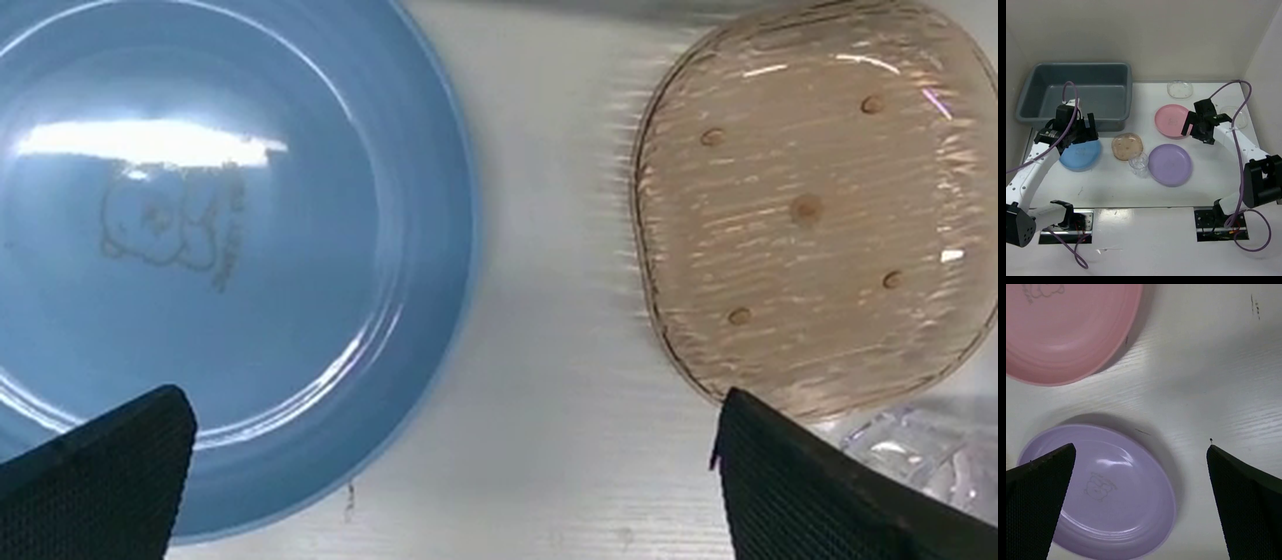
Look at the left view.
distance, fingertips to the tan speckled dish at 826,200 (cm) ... 23.0
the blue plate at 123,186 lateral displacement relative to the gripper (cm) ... left by 11.0
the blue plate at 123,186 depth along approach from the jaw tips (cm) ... 12.9
